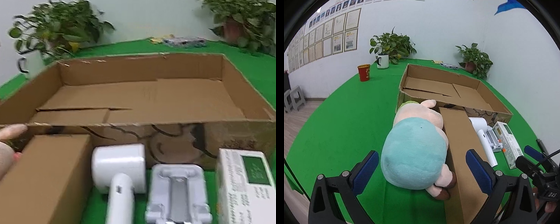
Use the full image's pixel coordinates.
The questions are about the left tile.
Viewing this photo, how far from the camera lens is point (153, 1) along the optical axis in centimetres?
120.9

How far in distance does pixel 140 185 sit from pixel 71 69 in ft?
1.496

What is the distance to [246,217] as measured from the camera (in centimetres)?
18.3

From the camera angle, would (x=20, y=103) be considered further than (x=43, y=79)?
No

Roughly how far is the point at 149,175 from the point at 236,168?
110 millimetres

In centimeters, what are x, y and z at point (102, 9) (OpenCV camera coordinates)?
(-17.7, -60.8, 125.3)

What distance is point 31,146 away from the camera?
25.9cm

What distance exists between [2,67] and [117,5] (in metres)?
0.933

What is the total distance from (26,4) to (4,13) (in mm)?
192

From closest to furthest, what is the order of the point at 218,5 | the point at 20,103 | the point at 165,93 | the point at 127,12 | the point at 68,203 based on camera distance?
the point at 68,203 < the point at 20,103 < the point at 165,93 < the point at 218,5 < the point at 127,12

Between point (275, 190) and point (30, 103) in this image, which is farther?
point (30, 103)

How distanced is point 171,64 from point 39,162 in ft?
1.418

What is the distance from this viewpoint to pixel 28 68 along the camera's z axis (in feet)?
2.637

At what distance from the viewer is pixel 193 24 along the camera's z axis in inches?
49.00

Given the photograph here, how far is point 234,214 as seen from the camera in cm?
18.6

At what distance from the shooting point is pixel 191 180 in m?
0.251

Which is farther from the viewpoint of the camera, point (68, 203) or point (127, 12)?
point (127, 12)

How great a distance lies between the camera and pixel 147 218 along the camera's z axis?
0.687 ft

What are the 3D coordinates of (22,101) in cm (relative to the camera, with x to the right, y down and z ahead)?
(-22.9, -2.8, 42.5)

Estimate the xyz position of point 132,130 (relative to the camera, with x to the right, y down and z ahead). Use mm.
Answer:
(-6, 21, 263)

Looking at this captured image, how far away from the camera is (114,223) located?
186 millimetres

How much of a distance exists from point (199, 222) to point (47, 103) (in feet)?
1.471

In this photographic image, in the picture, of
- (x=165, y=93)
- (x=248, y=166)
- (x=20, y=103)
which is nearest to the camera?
(x=248, y=166)
